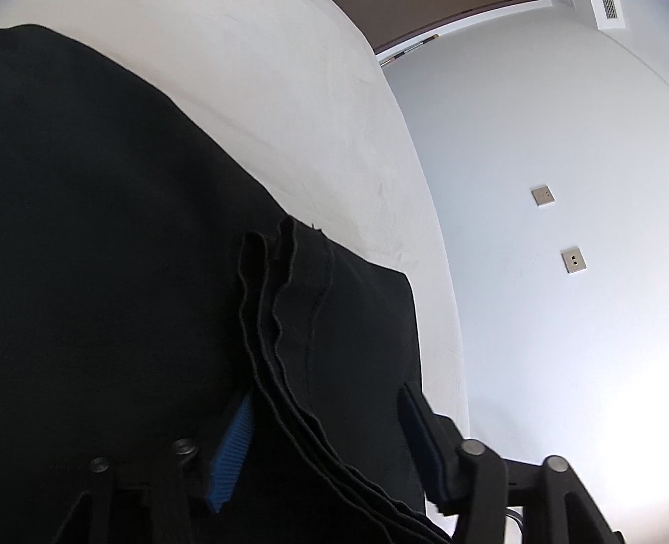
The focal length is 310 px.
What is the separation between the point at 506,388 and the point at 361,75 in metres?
1.142

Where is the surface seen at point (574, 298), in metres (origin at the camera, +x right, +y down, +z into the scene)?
(0.945, 0.073, 0.948)

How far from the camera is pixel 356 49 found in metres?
0.618

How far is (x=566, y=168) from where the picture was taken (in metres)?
1.119

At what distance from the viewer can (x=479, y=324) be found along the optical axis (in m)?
1.173

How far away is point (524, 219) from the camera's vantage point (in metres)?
1.193

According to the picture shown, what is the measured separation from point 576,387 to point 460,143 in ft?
4.505

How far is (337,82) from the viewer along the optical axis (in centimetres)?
37.4

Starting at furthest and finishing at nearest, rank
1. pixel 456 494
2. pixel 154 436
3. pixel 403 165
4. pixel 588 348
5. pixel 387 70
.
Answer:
pixel 387 70 > pixel 588 348 > pixel 403 165 > pixel 154 436 > pixel 456 494

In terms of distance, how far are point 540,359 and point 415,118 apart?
5.433ft

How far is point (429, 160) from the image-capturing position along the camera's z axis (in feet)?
5.465

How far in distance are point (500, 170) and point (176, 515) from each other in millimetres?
1676

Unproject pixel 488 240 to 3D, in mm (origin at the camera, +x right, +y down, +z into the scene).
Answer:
(694, -157, 1276)

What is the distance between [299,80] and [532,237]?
1240 mm

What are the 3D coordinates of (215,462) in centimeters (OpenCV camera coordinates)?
(-3.0, 4.7, 6.3)

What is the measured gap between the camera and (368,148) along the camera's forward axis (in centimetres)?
36.0

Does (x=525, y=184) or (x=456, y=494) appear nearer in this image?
(x=456, y=494)

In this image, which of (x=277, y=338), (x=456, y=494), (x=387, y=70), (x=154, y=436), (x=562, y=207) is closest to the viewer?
(x=456, y=494)

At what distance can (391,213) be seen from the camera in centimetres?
34.0

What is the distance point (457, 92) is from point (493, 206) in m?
1.000

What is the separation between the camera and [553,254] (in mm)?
1060

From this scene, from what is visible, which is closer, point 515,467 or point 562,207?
point 515,467

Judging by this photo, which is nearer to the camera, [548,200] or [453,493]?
[453,493]
